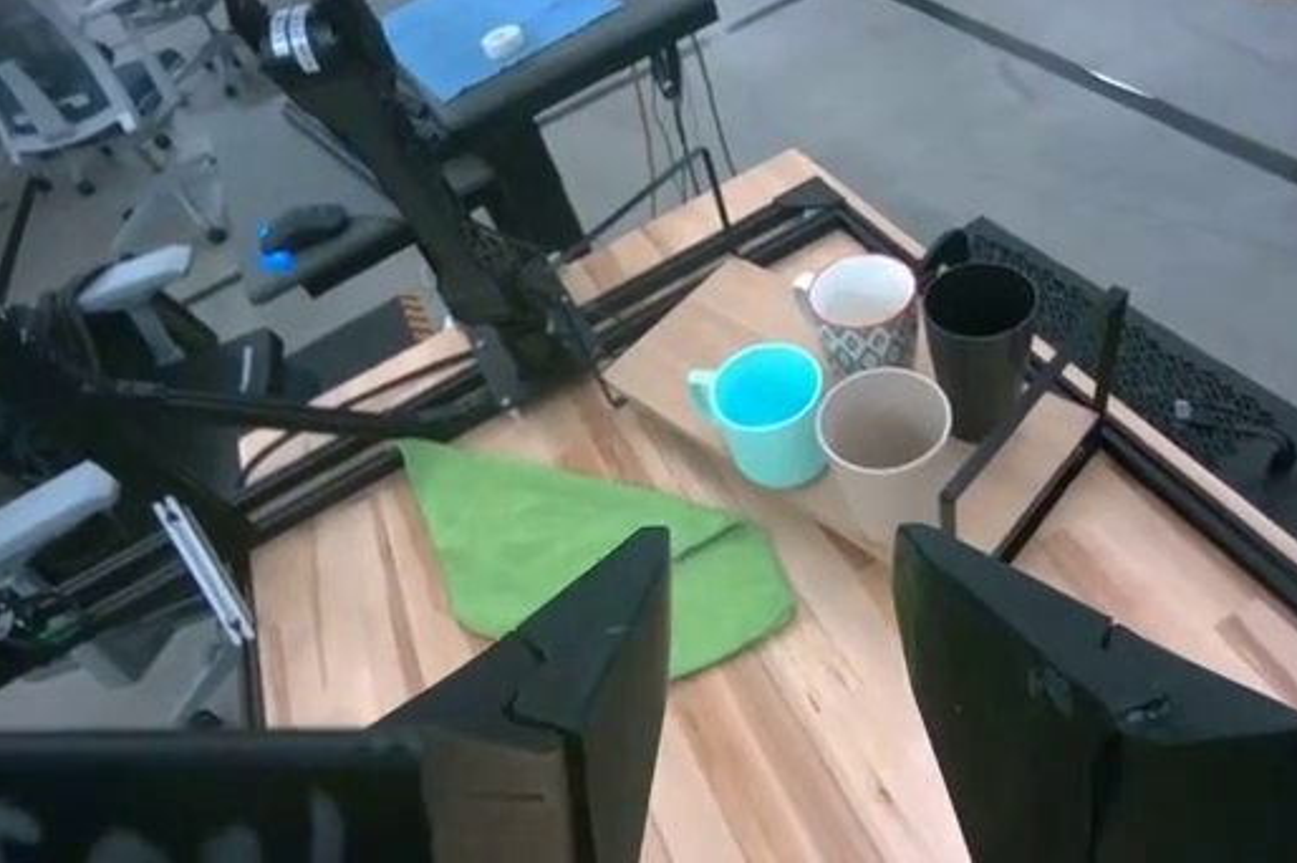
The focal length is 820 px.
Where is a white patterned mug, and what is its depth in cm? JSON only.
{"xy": [861, 293], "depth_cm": 64.5}
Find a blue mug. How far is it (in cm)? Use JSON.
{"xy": [755, 397], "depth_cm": 65.6}
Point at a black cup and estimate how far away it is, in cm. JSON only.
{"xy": [980, 293], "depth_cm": 59.9}
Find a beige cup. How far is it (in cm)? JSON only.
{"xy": [884, 425], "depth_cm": 57.7}
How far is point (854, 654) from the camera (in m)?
0.613
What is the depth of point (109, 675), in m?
1.375
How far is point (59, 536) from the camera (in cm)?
109.1
